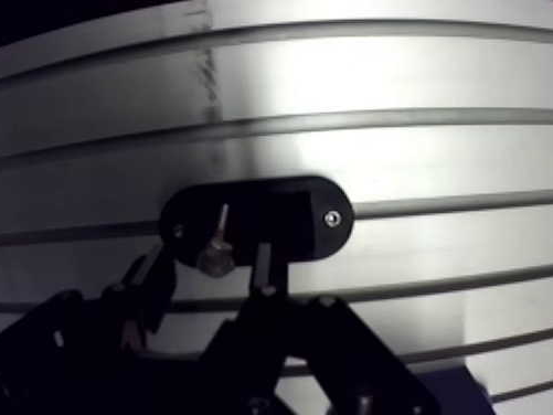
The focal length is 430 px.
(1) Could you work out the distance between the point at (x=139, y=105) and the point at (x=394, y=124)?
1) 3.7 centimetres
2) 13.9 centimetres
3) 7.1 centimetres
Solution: 2
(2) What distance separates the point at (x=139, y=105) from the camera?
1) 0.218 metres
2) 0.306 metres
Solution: 1
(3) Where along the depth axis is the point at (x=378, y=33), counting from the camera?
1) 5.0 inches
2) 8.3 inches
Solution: 2
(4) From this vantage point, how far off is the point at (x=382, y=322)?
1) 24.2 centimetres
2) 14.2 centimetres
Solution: 1
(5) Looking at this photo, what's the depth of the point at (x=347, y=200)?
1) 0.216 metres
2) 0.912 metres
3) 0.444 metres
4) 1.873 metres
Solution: 1
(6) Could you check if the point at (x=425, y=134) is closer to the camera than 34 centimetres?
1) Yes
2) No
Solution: 1
